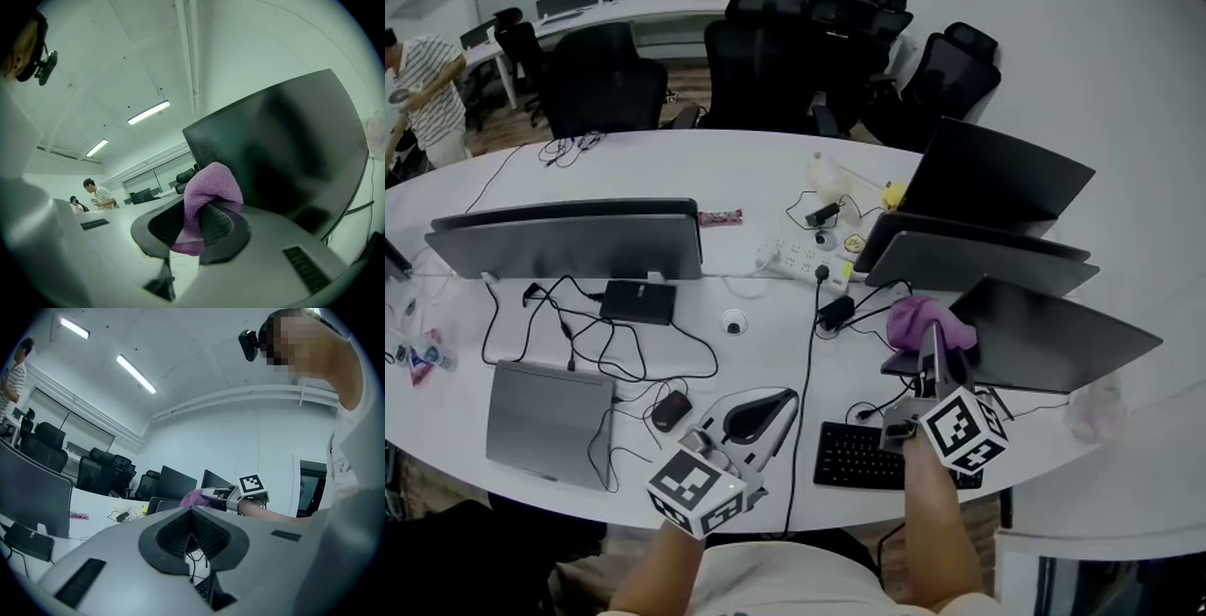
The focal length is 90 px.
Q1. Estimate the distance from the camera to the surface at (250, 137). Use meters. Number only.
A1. 0.10

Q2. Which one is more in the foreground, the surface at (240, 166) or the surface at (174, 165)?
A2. surface at (240, 166)

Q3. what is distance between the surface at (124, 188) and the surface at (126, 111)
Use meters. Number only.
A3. 3.51

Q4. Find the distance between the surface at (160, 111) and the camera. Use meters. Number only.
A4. 2.37

